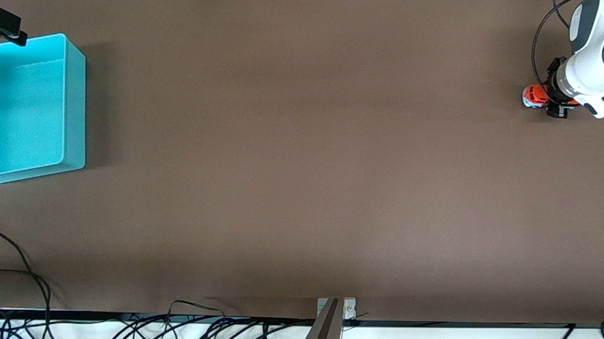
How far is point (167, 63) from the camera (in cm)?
114.4
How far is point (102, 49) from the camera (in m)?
1.162
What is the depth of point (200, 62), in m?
1.145
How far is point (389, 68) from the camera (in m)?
1.143
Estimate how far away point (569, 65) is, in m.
0.842
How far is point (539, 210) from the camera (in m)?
1.025
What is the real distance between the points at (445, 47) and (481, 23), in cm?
12.2
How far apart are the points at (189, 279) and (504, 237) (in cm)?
70.7
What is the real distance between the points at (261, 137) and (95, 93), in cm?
43.7
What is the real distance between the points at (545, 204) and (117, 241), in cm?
97.8
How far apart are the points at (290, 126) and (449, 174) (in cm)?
39.9
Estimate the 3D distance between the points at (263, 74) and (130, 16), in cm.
39.9
